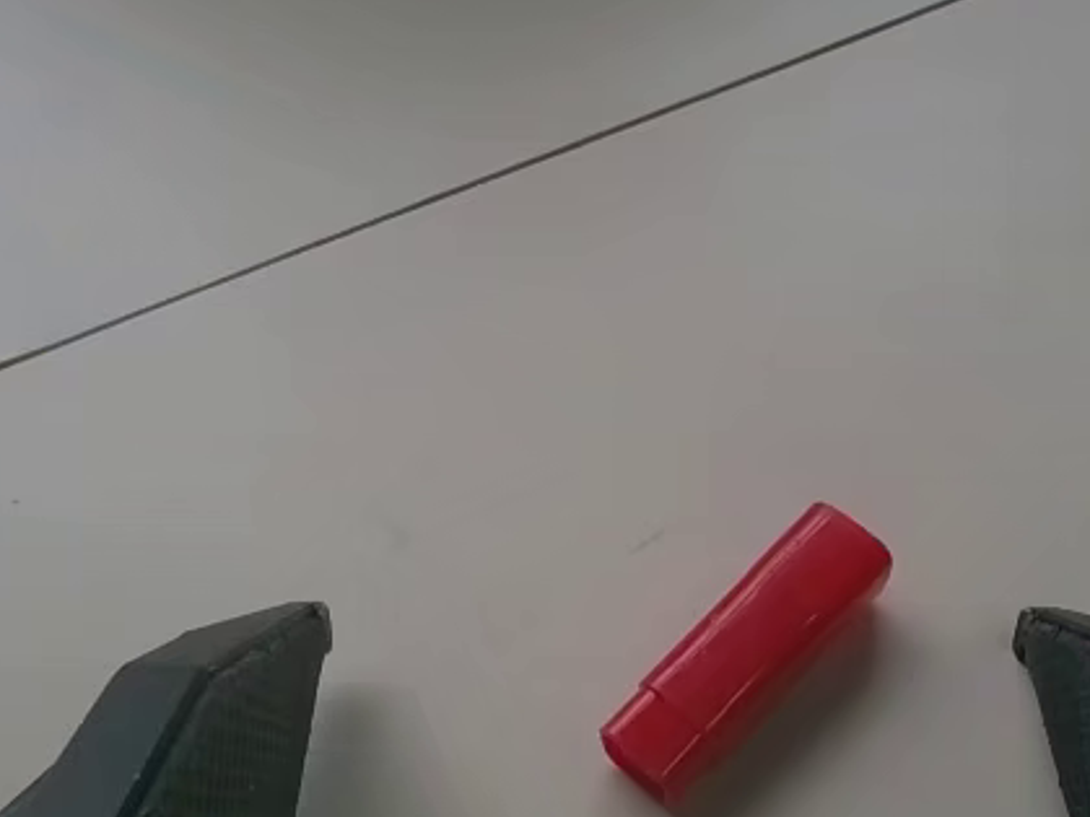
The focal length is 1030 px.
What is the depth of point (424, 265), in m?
0.143
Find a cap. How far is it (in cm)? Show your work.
Location: (746, 647)
Opposite edges: (627, 774), (862, 529)
Span in the image = sqrt((862 - 627)^2 + (774 - 529)^2) = 339 px
Real span ≈ 3.4 cm
Depth = focal length * real span / span in the image = 1030 * 3.4 / 339 = 10.3 cm
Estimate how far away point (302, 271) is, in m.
0.144
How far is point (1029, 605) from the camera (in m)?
0.106
